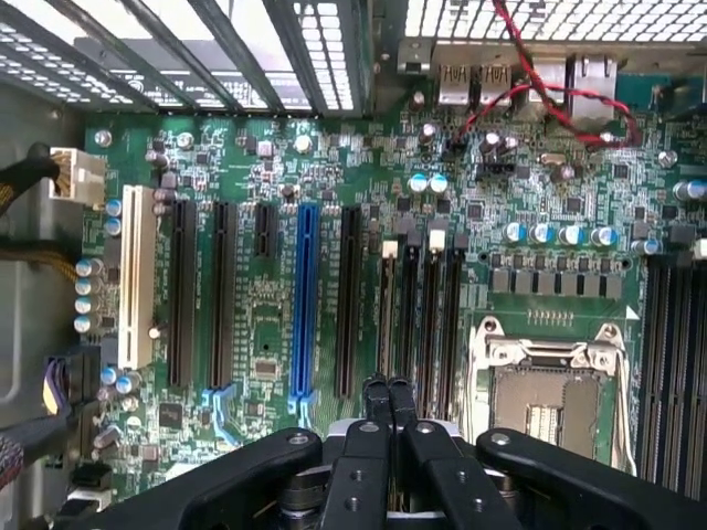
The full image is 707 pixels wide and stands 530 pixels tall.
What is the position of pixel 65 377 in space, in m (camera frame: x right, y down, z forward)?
(-0.129, 0.048, 0.193)

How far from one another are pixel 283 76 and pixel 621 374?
19.7 cm

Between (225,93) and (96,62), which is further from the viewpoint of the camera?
(225,93)

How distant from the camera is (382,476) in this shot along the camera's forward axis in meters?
0.085

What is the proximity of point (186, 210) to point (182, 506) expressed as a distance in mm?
152

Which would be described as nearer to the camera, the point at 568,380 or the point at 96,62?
the point at 96,62

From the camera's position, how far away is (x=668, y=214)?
0.653ft

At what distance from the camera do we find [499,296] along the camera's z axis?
0.205 m

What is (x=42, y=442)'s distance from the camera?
153 millimetres

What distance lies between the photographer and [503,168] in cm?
19.5

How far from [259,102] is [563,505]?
0.606 feet

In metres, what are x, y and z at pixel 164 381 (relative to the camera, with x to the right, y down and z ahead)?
(-0.094, 0.056, 0.216)

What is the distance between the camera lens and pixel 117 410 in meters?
0.218

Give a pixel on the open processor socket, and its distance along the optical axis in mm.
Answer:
[547,399], 203 mm

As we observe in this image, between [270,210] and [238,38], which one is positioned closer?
[238,38]

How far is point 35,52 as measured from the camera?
0.149m

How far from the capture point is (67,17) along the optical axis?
0.125m

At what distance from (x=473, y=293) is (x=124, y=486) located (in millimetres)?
200
